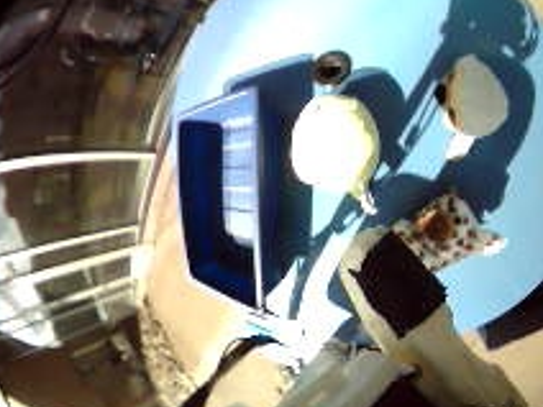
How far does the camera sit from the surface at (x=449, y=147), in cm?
20.5 cm
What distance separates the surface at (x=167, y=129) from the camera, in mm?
1628 mm
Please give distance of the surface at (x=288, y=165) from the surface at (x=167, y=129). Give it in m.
1.712 m
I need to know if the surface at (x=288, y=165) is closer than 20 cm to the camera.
No
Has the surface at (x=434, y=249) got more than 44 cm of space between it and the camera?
No
